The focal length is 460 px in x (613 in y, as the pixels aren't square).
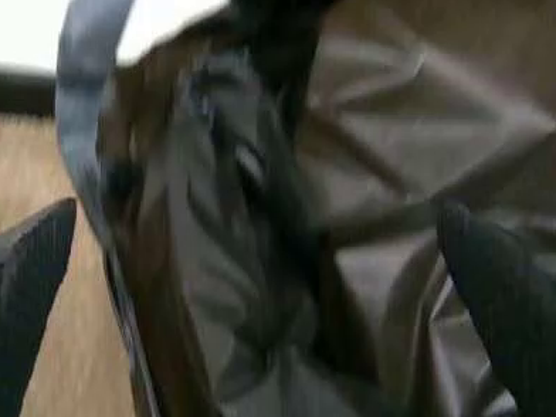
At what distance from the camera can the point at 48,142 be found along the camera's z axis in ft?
1.624

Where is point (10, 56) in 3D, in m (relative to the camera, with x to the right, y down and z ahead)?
(-0.284, -0.122, 0.455)

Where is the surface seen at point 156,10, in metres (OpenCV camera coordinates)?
(-0.132, -0.161, 0.485)

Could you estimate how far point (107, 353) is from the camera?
39.3 cm

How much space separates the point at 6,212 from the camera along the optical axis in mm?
432

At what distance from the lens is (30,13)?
17.32 inches

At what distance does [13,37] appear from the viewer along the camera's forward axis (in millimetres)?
446

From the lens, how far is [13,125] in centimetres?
48.6

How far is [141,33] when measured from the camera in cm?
49.0

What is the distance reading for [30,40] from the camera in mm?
454

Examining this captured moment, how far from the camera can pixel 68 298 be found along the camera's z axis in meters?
0.409
